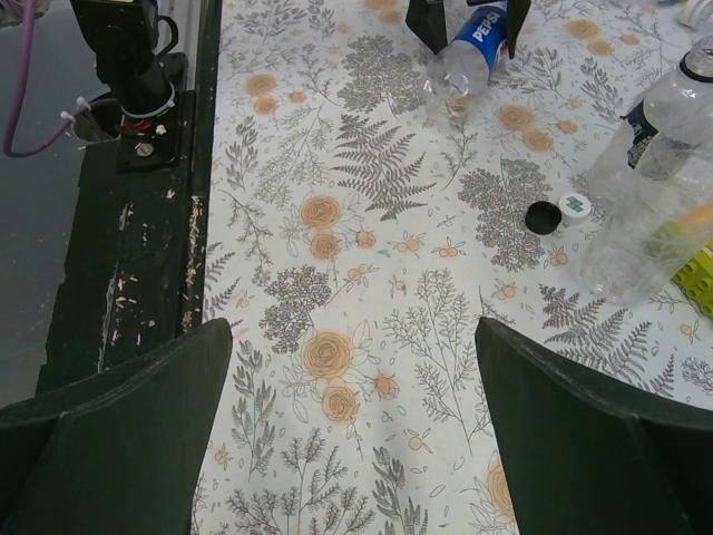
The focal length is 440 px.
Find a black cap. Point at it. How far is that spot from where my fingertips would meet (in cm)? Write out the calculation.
Where the fingertips would meet: pixel (352, 328), depth: about 14.9 cm
Black cap: pixel (543, 217), depth: about 40.5 cm
Forward = object depth - fingertip depth = 40.5 - 14.9 = 25.6 cm
Right of the fingertips: about 17.4 cm
Down from the fingertips: about -7.0 cm
Distance = sqrt(forward^2 + right^2 + down^2) = sqrt(25.6^2 + 17.4^2 + (-7.0)^2) = 31.7 cm
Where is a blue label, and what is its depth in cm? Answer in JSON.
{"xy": [486, 28], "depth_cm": 45.5}
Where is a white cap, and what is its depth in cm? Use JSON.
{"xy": [575, 206], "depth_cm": 39.8}
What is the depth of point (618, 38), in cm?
52.2
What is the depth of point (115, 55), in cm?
43.3
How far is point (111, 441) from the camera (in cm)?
7.8
